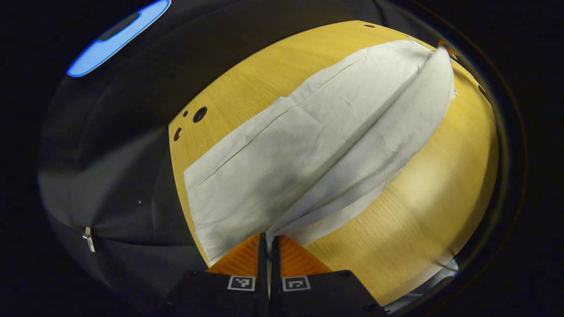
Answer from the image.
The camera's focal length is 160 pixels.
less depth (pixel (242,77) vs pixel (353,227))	pixel (353,227)
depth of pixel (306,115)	0.23 metres
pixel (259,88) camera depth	0.32 metres
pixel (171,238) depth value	0.39 metres
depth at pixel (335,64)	0.26 metres
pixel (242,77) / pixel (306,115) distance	0.27 metres
